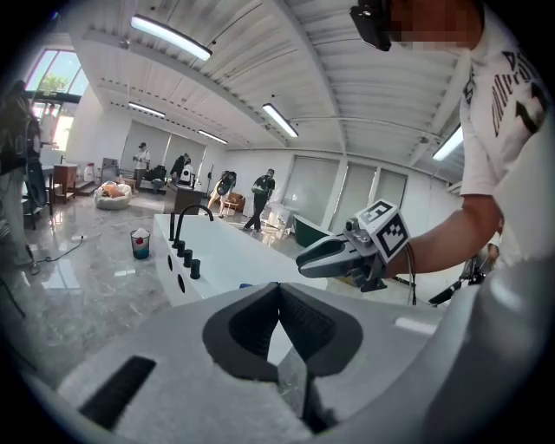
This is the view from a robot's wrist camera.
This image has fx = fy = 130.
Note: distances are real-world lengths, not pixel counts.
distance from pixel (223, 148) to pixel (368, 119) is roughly 5.45 m
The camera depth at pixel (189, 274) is 0.56 m.
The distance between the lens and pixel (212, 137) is 4.19 m.
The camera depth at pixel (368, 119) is 1.64 m.
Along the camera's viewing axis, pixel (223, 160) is 5.30 m out.
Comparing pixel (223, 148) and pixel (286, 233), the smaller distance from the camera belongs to pixel (286, 233).
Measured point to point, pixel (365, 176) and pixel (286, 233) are 2.99 m apart.
